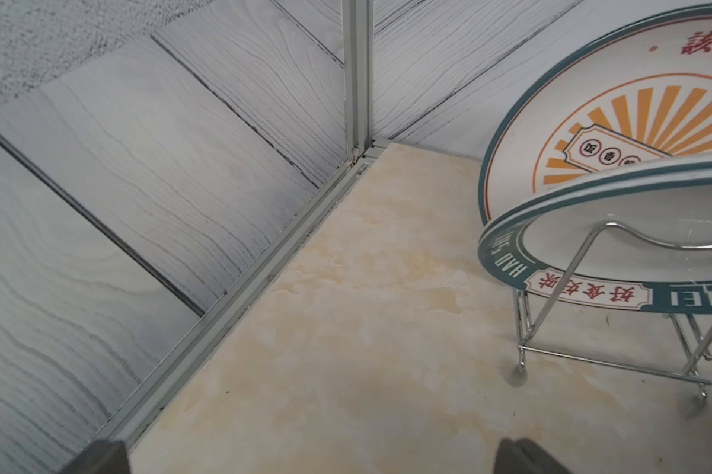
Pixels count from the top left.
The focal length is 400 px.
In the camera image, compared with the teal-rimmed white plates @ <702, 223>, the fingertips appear lower.
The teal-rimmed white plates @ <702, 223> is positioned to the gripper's right.
